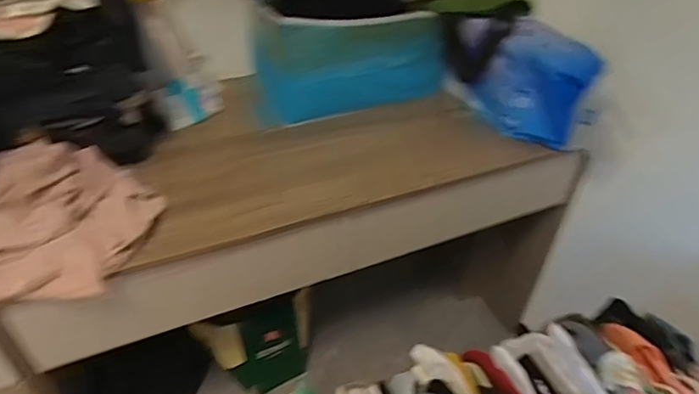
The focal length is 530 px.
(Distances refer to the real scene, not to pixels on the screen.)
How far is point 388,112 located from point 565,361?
641 mm

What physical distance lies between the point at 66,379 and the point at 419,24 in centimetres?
101.9

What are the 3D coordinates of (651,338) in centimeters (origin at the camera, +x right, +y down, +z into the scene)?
(45.0, 21.0, 74.3)

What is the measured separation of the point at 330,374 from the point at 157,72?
880 mm

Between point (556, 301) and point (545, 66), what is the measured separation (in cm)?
70.0

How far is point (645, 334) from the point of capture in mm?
747

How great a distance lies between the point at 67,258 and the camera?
2.554 feet

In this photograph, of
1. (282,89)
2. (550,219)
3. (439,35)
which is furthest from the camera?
(550,219)

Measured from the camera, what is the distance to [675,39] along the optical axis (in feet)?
2.36

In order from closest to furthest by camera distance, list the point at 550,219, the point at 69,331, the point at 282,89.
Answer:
the point at 69,331, the point at 282,89, the point at 550,219

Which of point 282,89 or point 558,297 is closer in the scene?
point 282,89

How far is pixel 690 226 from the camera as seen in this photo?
78.6 centimetres

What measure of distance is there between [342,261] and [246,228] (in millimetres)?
259

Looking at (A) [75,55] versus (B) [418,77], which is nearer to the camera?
(A) [75,55]

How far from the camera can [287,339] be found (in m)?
1.38

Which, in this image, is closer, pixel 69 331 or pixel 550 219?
pixel 69 331

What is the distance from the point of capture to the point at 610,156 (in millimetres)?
958

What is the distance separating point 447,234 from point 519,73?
37.9 centimetres

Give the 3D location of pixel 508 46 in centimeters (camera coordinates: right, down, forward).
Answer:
(31.6, -29.8, 103.6)

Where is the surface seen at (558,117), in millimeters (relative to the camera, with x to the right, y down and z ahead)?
(401, -152, 986)

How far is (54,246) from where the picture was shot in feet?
2.57

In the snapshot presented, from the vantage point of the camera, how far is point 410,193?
3.746ft

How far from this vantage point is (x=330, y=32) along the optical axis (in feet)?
3.70
